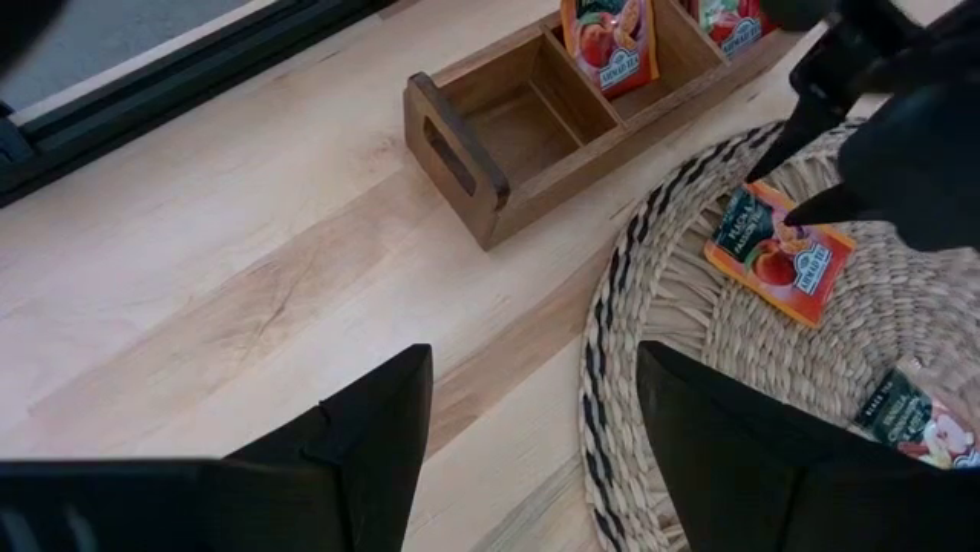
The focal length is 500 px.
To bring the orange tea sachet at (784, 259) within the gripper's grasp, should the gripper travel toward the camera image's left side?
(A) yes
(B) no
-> B
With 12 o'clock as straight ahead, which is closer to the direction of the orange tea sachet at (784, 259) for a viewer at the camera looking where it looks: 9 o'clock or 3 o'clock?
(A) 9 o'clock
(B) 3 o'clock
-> B
